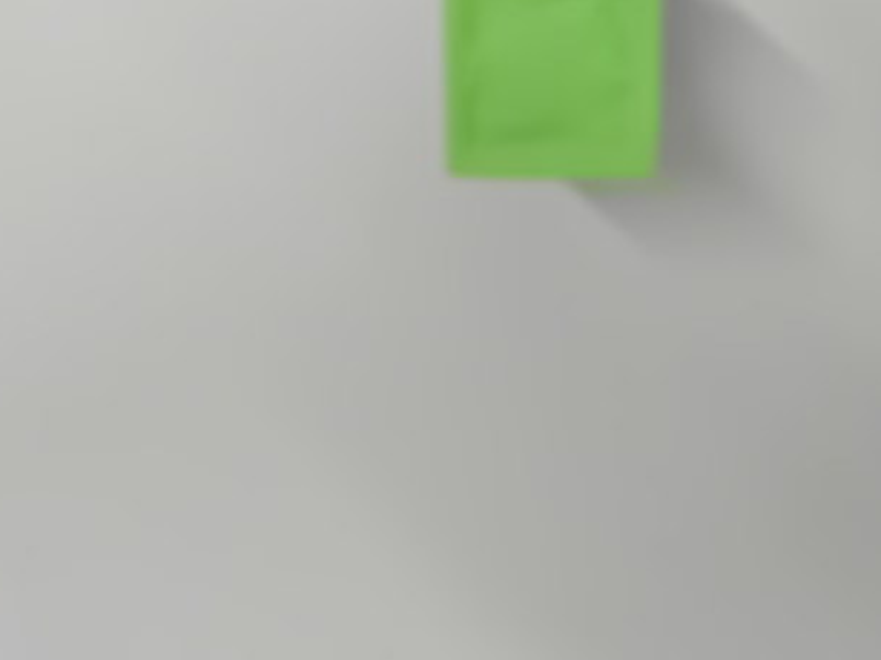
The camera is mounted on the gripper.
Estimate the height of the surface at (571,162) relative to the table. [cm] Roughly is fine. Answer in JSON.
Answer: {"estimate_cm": 10}
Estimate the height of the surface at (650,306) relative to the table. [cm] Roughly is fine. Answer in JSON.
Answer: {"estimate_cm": 0}
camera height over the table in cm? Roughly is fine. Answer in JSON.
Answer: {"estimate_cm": 46}
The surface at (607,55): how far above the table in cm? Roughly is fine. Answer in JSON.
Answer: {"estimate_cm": 10}
